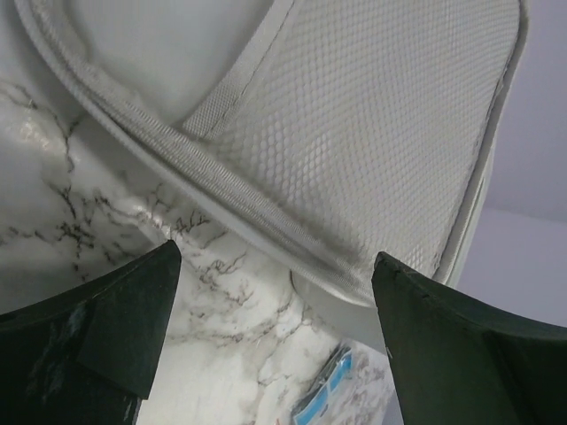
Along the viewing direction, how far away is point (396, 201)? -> about 16.5 cm
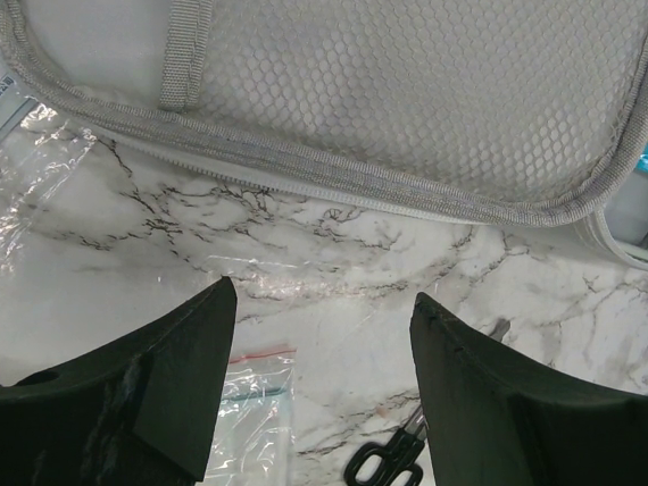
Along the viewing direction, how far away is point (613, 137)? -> about 15.2 cm
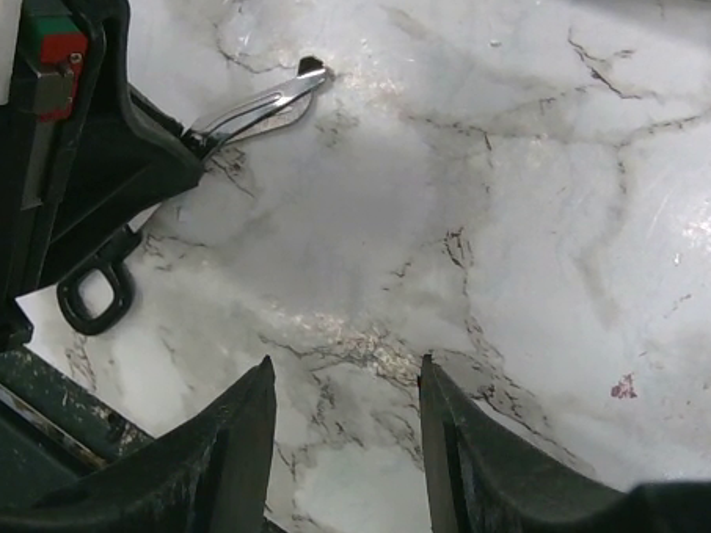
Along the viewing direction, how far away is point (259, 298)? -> about 22.9 cm
